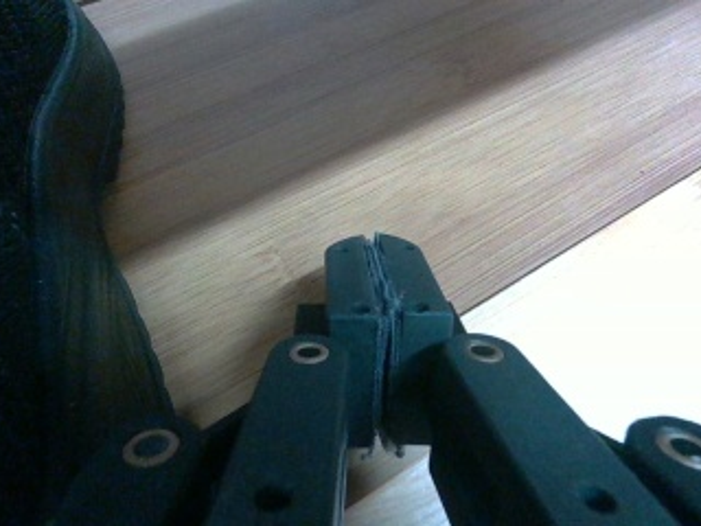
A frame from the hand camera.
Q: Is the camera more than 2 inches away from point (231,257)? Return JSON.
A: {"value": true}
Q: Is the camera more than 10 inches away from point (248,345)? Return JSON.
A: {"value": false}
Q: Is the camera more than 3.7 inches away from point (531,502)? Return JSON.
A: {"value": false}
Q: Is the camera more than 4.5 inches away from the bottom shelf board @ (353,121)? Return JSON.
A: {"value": true}
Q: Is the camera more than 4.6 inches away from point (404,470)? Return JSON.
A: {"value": false}
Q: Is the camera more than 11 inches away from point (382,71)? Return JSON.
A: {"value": false}
